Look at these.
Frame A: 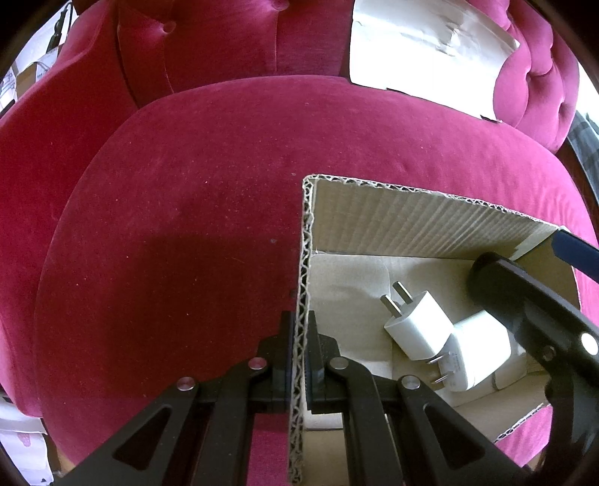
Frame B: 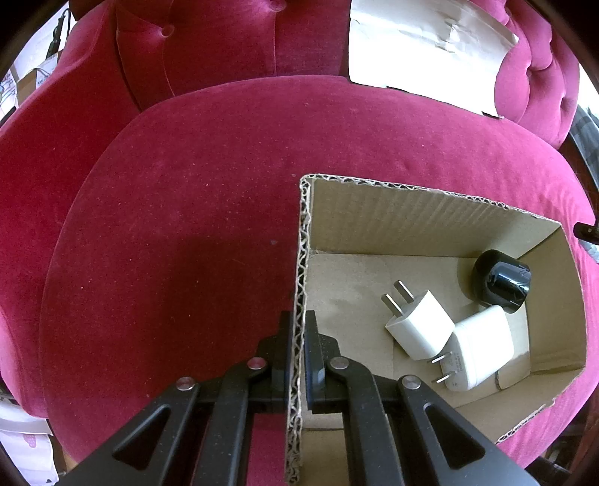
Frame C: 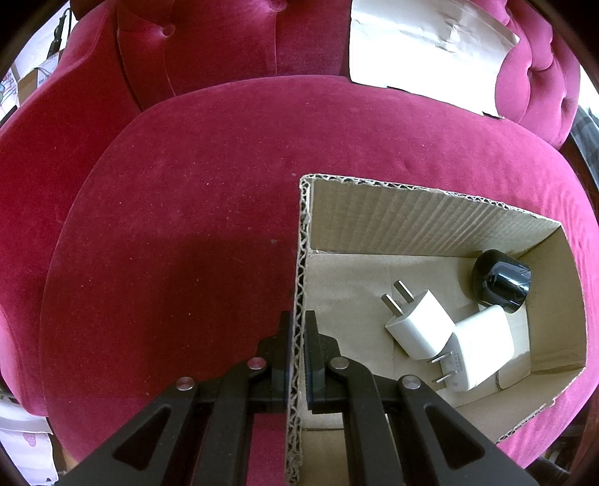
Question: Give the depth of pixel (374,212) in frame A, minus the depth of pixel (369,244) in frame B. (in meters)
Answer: -0.030 m

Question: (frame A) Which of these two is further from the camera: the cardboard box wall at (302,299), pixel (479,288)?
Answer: pixel (479,288)

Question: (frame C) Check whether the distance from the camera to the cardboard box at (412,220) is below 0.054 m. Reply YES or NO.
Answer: NO

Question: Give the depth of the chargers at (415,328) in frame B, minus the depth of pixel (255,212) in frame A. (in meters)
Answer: -0.061 m

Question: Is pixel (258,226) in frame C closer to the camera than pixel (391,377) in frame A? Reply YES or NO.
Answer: NO

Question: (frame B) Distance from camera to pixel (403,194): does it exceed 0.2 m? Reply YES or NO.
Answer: NO

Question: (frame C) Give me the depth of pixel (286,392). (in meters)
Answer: 0.066 m

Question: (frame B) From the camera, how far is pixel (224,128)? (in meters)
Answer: 0.216 m

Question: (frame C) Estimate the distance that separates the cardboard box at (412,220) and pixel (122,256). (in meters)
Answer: 0.220 m

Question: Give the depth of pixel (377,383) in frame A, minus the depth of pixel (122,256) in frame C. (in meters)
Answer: -0.089 m

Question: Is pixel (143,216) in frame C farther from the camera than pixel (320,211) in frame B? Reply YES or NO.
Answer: YES

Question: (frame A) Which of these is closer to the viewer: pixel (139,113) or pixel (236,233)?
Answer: pixel (236,233)

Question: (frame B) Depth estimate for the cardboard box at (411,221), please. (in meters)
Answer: 0.112 m

